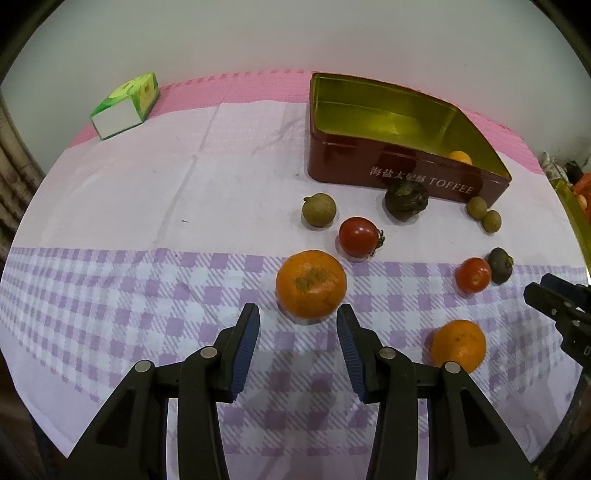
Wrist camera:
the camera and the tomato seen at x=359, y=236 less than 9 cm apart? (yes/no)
No.
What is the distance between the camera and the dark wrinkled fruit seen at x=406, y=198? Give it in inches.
About 6.5 in.
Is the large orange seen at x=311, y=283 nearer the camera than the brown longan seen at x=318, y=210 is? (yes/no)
Yes.
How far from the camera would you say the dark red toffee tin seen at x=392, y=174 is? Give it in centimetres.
About 18.2 cm.
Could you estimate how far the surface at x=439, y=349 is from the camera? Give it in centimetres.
About 11.3 cm.
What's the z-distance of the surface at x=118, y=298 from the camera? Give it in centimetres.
About 13.9 cm.
